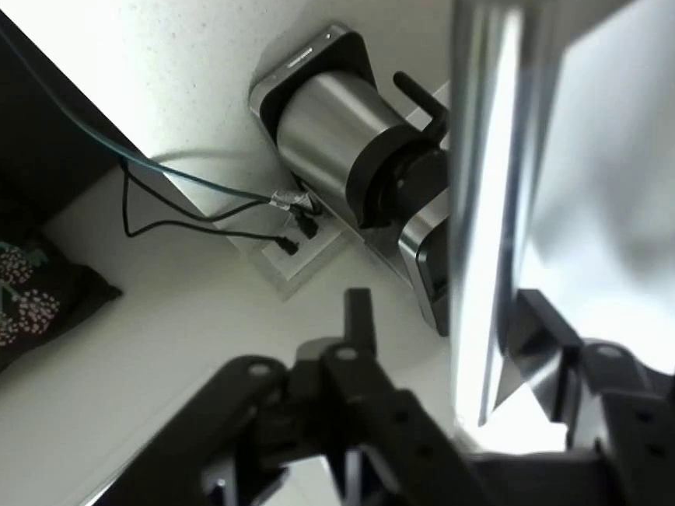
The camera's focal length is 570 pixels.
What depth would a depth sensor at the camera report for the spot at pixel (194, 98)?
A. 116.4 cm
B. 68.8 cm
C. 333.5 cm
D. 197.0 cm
B
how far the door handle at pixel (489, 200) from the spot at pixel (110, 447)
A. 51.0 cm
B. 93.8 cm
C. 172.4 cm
B
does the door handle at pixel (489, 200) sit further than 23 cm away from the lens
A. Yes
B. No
B
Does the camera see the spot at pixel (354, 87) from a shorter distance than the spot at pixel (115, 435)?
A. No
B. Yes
B
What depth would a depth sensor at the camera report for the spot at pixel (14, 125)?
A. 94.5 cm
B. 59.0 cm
A
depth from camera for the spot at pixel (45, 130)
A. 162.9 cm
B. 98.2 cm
B
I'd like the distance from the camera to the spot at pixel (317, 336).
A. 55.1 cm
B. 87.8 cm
B
